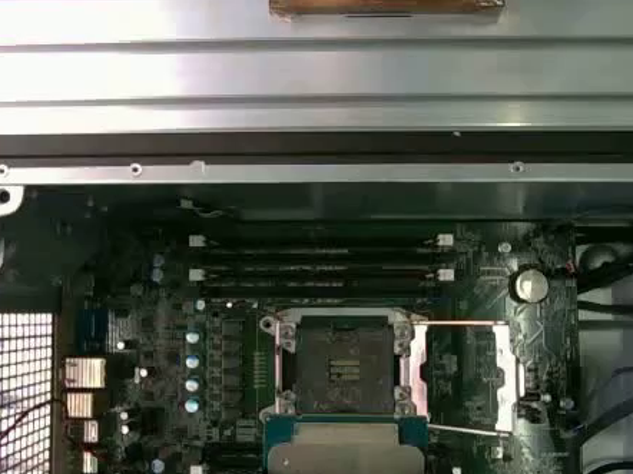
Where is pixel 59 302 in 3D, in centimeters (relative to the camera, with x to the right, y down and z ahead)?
(-14.6, 3.7, 31.8)

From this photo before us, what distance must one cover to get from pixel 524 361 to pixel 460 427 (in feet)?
0.184

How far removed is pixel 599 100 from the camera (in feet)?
1.255

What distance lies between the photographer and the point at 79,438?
0.324 m

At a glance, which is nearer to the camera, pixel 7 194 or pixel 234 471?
pixel 7 194

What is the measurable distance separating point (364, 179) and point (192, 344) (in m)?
0.188

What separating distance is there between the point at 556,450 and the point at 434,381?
0.084 metres

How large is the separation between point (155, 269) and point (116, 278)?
27 millimetres

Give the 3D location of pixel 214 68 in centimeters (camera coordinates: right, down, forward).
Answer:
(-6.9, -11.4, 39.1)

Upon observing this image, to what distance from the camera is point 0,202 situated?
210mm

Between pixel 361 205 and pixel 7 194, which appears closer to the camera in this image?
pixel 7 194

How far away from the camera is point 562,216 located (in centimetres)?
34.1

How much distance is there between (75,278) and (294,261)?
0.129 metres

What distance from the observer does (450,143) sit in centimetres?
20.6

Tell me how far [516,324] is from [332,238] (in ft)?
0.406

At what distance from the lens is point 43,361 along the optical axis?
0.982 ft

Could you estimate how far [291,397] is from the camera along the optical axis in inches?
13.31

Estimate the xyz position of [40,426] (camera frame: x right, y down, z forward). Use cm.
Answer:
(-14.7, 10.1, 29.4)

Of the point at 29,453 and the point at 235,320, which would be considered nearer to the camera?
the point at 29,453

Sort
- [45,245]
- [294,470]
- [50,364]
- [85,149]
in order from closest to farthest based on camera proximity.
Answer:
1. [294,470]
2. [85,149]
3. [45,245]
4. [50,364]

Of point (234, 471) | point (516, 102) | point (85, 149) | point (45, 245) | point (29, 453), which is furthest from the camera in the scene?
point (516, 102)

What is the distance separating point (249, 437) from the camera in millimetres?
338

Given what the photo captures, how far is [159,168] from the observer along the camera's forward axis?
207 millimetres
